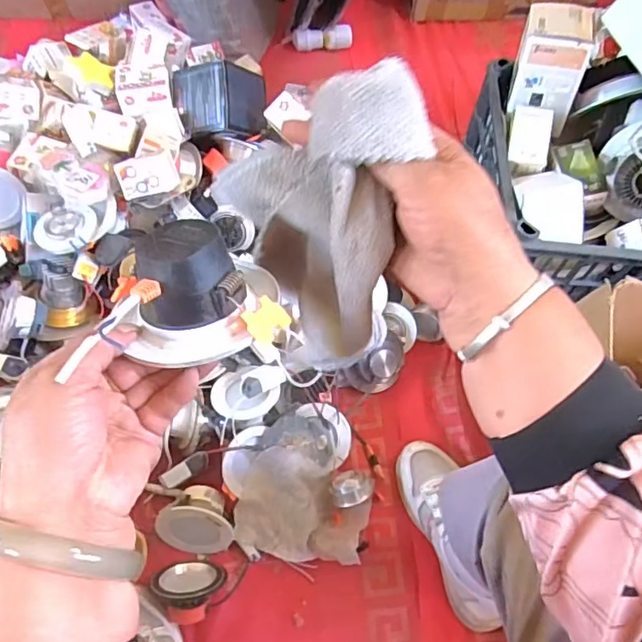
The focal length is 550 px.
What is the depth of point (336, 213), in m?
0.252
